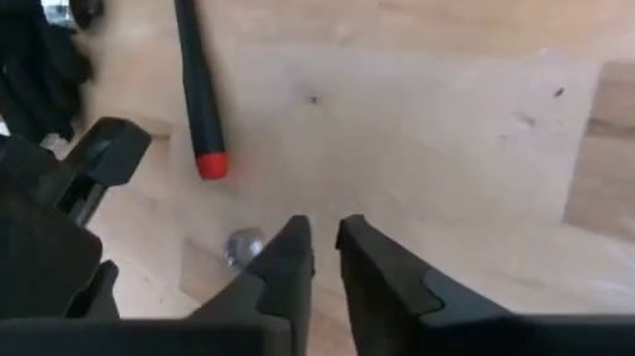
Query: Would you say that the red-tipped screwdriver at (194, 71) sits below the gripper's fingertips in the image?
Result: no
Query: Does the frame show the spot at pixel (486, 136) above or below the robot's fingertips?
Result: above
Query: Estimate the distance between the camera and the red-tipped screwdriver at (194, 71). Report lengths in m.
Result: approx. 0.195 m
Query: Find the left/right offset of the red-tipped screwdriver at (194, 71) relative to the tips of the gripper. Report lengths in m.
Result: 0.056 m left
